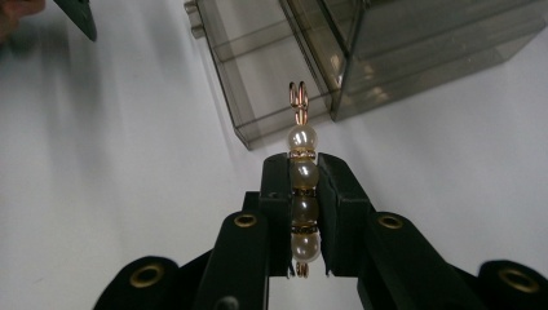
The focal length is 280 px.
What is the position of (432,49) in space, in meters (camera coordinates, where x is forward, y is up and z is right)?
(0.154, 0.058, 0.088)

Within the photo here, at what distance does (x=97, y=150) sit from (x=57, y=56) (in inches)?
4.21

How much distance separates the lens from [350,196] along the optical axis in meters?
0.070

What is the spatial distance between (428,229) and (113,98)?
0.251 metres

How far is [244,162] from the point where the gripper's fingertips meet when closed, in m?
0.092

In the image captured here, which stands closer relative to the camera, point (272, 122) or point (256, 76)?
point (272, 122)

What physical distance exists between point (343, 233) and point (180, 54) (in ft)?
0.712

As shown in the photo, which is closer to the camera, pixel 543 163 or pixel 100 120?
pixel 543 163

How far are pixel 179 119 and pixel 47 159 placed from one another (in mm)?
108

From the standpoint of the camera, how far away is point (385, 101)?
0.196 meters

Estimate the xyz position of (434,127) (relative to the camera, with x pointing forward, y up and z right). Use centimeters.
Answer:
(19.3, 1.9, 11.1)

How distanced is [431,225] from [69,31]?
0.336m

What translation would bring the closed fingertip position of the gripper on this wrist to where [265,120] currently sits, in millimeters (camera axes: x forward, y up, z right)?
(82, 30, -14)

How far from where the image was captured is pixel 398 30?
0.129 metres

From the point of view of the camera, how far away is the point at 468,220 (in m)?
0.172

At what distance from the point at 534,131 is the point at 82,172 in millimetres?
320

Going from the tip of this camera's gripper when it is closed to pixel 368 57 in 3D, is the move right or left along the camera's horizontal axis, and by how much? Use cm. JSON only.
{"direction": "right", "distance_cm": 3.9}

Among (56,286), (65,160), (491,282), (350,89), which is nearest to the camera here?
(491,282)

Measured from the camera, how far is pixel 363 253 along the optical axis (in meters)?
0.070

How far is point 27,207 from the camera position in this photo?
8.12 inches

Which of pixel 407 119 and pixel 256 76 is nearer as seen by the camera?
pixel 407 119

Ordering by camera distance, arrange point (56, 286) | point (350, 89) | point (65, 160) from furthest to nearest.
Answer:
point (65, 160), point (56, 286), point (350, 89)

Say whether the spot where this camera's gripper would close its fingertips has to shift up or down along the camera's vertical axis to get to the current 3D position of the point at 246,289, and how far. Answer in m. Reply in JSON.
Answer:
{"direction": "down", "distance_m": 0.017}

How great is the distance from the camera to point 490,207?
0.173 metres

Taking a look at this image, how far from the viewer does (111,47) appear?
0.245m

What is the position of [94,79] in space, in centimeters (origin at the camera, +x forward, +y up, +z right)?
(23.6, 6.4, -15.1)

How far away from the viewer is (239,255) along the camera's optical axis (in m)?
0.056
